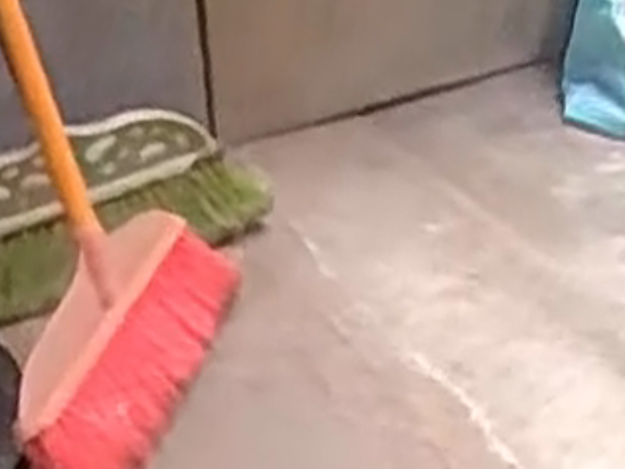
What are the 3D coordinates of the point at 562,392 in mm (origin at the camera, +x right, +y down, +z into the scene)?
(226, 143, 1315)

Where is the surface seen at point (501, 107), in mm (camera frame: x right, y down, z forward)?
(250, -167, 1914)

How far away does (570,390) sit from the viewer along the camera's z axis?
1.311 meters

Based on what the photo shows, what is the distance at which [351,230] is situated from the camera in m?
1.655

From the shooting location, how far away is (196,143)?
1.520 meters

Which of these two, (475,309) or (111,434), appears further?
(475,309)

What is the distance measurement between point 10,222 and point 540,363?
519 millimetres

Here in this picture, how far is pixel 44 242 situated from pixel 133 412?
25.8 centimetres

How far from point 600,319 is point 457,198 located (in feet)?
1.013

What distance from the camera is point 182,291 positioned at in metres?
1.384

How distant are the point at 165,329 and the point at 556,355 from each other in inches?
14.54

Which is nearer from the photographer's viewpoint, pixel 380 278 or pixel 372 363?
pixel 372 363

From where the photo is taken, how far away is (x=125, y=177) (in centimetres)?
152.3

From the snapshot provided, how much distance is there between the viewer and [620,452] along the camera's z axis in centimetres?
124.8

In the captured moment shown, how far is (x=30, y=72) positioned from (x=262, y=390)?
34.8 centimetres

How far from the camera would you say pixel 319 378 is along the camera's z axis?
1351 millimetres

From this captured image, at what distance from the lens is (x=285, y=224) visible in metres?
1.602

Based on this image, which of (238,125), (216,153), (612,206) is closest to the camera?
(216,153)

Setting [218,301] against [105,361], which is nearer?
[105,361]

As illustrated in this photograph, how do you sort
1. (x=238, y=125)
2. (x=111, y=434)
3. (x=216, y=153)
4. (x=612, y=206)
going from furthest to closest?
(x=238, y=125)
(x=612, y=206)
(x=216, y=153)
(x=111, y=434)

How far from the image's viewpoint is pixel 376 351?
1387mm

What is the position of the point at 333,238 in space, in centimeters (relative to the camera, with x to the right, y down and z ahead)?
(2.3, 0.4, 163.2)

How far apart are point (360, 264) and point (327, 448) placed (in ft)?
1.076
